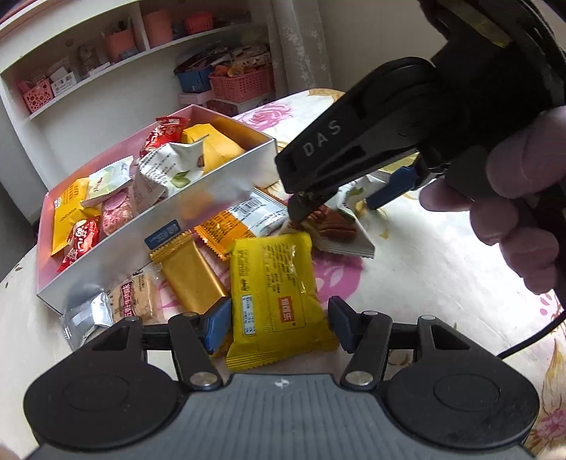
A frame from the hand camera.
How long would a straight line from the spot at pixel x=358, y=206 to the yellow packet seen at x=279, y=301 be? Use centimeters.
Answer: The 3D distance between the spot at pixel x=358, y=206 and the yellow packet seen at x=279, y=301 comes to 12.3 centimetres.
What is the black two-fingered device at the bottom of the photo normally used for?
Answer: Gripping and picking up objects
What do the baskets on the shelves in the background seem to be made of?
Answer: Plastic
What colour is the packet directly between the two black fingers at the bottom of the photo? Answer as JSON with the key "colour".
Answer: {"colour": "yellow"}
